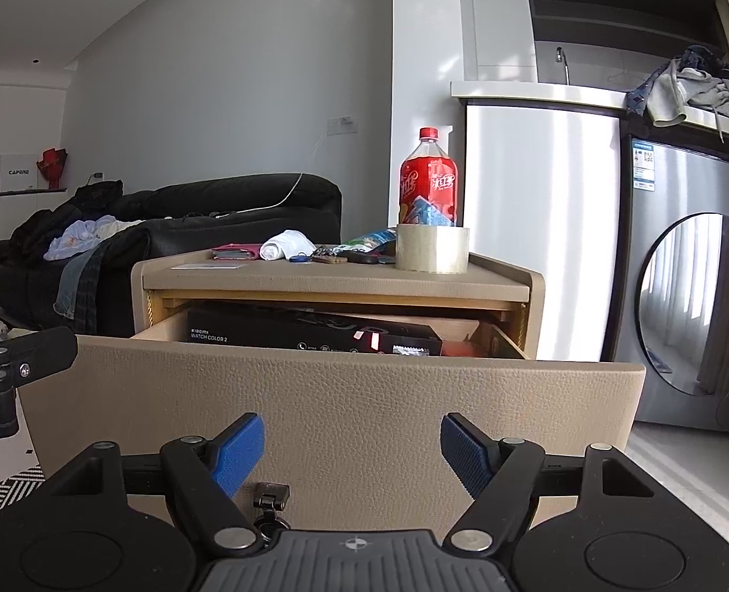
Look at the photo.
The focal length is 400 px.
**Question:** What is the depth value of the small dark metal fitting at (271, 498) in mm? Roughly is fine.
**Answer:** about 184 mm

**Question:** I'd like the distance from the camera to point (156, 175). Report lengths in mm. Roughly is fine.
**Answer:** about 2515 mm

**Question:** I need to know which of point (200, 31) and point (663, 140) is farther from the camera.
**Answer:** point (200, 31)

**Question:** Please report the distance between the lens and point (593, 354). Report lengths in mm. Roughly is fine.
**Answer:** about 1010 mm

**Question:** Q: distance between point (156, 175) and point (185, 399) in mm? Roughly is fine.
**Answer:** about 2873 mm

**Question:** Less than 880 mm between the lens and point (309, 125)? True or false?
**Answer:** false

